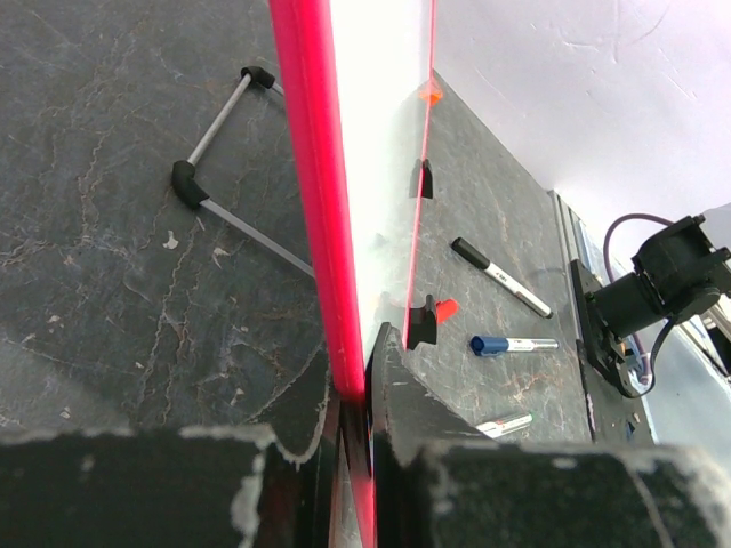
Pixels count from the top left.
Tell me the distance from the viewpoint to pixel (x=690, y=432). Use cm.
63.3

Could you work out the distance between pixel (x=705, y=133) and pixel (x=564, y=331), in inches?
18.2

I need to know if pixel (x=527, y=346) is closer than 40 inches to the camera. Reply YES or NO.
YES

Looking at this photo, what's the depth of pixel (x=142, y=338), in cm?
19.2

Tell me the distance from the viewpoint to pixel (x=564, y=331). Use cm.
51.5

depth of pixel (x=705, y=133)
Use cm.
73.7

